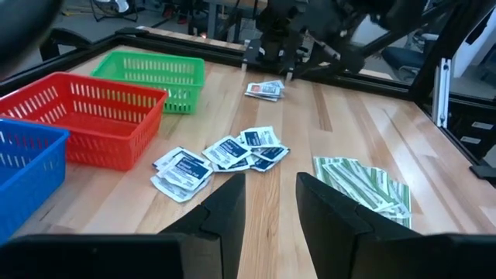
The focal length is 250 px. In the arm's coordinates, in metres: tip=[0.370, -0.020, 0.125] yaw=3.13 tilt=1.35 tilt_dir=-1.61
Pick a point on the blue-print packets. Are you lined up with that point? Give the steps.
Blue-print packets: pixel (225, 153)
Spot straight below the gripper: below the image
Error right in the image ≈ -0.030 m
Error up in the image ≈ 0.186 m
Image right, in the arm's axes = (cos(yaw), sin(yaw)) = (cos(3.13), sin(3.13)) = (-1.000, 0.012)
Image up, in the arm's axes = (-sin(yaw), cos(yaw)) = (-0.012, -1.000)
Move = error right * image right + error up * image up = -0.030 * (-1.000, 0.012) + 0.186 * (-0.012, -1.000) = (0.028, -0.186) m
Goal = tip + move = (0.370, -0.020) + (0.028, -0.186) = (0.398, -0.206) m
Length of the move = sqrt(0.028^2 + (-0.186)^2) = 0.188 m
Lined up (within 0.02 m)? 0.188 >= 0.02, so no
